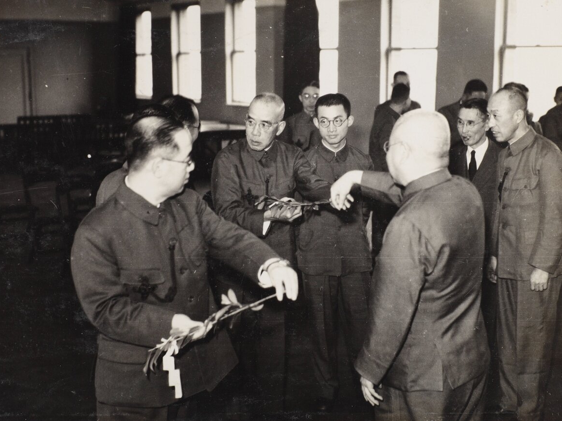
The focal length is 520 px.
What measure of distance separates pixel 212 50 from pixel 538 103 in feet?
18.9

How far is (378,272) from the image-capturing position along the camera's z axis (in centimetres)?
178

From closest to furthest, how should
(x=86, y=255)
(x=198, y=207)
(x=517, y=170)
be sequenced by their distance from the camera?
(x=86, y=255) < (x=198, y=207) < (x=517, y=170)

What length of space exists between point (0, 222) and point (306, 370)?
263 cm

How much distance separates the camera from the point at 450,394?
6.10 feet

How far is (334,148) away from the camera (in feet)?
10.6

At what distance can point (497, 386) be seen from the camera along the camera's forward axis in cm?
317

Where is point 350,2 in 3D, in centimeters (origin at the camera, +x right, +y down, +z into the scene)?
(97, -290, 721)

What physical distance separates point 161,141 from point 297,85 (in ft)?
17.6

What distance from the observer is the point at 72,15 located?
8199mm

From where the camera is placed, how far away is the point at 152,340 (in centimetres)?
175

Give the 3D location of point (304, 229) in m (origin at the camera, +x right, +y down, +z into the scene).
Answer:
(0.14, 0.12, 3.18)

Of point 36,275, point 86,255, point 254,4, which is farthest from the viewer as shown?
point 254,4

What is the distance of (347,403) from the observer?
2.97 meters

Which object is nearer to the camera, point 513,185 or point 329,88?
point 513,185

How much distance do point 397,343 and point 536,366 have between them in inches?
58.3

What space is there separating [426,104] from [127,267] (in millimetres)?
6199

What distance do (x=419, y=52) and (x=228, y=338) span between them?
6.35 meters

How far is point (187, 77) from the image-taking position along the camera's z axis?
9205 millimetres

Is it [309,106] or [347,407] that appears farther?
[309,106]

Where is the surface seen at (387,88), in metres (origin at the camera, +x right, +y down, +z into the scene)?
(1.53, -1.75, 7.41)

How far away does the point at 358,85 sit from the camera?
767 cm

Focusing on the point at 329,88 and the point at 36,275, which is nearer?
the point at 36,275
